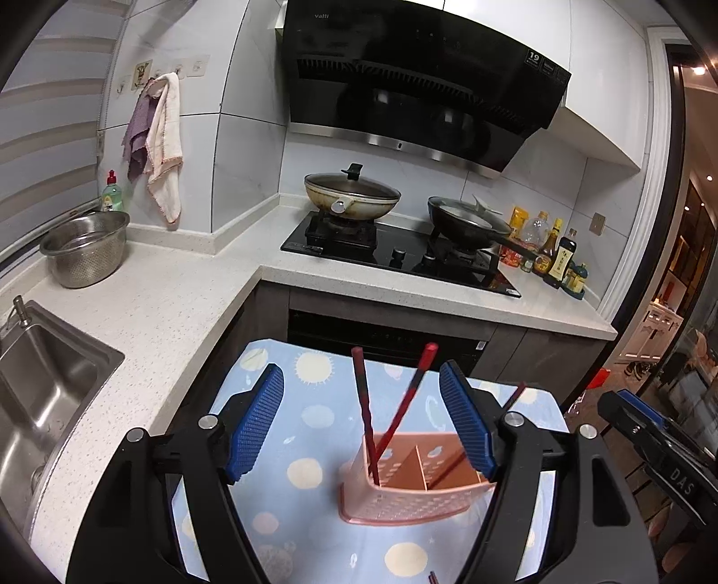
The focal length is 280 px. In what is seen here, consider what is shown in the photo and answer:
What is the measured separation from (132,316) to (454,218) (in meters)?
0.88

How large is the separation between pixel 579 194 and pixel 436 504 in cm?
151.7

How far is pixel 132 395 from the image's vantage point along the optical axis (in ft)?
0.84

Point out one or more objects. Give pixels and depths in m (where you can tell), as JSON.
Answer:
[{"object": "steel sink", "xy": [41, 400]}, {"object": "pan", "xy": [467, 223], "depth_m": 0.788}, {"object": "blue patterned cloth", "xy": [310, 413], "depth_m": 0.385}, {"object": "colander bowl", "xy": [85, 247]}, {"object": "pink perforated utensil holder", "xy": [413, 490]}, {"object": "hob", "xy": [400, 256], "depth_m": 0.784}]

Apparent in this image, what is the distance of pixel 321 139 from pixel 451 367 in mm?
1128

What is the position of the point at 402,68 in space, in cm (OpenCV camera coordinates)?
(12.5, -64.9, 60.2)

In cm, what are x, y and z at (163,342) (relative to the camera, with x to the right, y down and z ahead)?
(-31.3, 8.0, 35.5)

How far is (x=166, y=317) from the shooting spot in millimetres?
403

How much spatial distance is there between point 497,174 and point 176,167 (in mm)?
1144

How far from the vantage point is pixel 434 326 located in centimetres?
72.8

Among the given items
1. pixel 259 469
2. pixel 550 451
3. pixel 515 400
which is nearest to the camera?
pixel 550 451

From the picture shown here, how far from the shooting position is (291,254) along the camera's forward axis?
2.361 ft

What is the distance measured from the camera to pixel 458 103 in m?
0.73

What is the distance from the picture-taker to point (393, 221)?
3.793ft

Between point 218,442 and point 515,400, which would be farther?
point 515,400

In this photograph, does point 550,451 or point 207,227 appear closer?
point 550,451

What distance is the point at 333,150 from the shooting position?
1.03 metres

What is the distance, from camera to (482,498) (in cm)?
29.1
